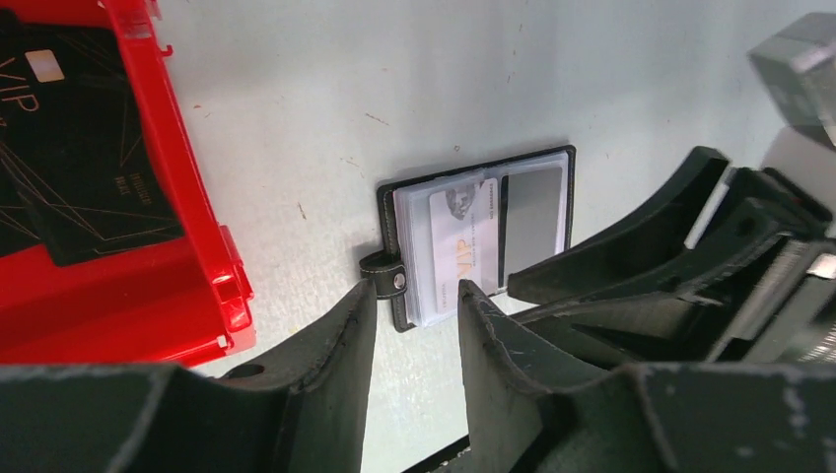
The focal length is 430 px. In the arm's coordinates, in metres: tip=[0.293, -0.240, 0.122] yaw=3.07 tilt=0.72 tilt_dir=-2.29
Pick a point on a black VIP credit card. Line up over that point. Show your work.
Black VIP credit card: at (74, 157)
Going straight down, the gripper lands at: (324, 214)
Offset right in the picture ~ -0.105 m
Offset up in the picture ~ 0.043 m
Picture right, in the arm's axes = (cos(yaw), sin(yaw)) = (cos(3.07), sin(3.07)) = (-0.997, 0.072)
Picture up, in the arm's axes = (-sin(yaw), cos(yaw)) = (-0.072, -0.997)
Move = offset right * picture right + offset up * picture up = -0.105 * (-0.997, 0.072) + 0.043 * (-0.072, -0.997) = (0.102, -0.050) m
Goal = tip + move = (0.293, -0.240) + (0.102, -0.050) = (0.395, -0.290) m
Distance to move = sqrt(0.102**2 + (-0.050)**2) = 0.114 m
Lined up before moving (within 0.02 m)? 0.114 >= 0.02, so no
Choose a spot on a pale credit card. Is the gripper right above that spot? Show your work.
Pale credit card: at (462, 206)
Going straight down, the gripper lands at: (324, 214)
Offset right in the picture ~ 0.086 m
Offset up in the picture ~ -0.003 m
Picture right, in the arm's axes = (cos(yaw), sin(yaw)) = (cos(3.07), sin(3.07)) = (-0.997, 0.072)
Picture up, in the arm's axes = (-sin(yaw), cos(yaw)) = (-0.072, -0.997)
Move = offset right * picture right + offset up * picture up = 0.086 * (-0.997, 0.072) + (-0.003) * (-0.072, -0.997) = (-0.086, 0.009) m
Goal = tip + move = (0.293, -0.240) + (-0.086, 0.009) = (0.207, -0.231) m
Distance to move = sqrt((-0.086)**2 + 0.009**2) = 0.086 m
Lined up (within 0.02 m)? 0.086 >= 0.02, so no
